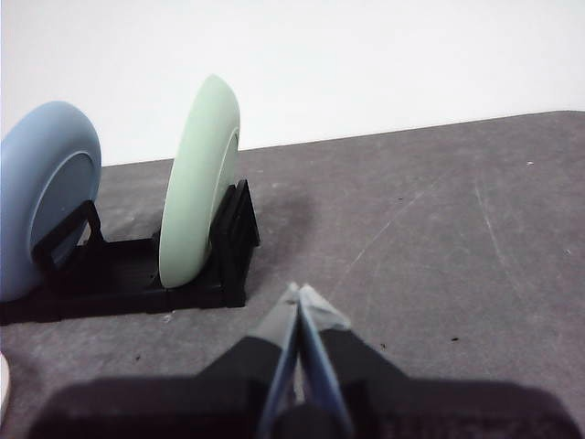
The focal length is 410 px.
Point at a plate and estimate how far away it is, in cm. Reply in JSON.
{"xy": [204, 166], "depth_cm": 30.9}
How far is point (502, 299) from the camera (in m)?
0.34
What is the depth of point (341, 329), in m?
0.10
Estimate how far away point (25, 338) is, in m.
0.38
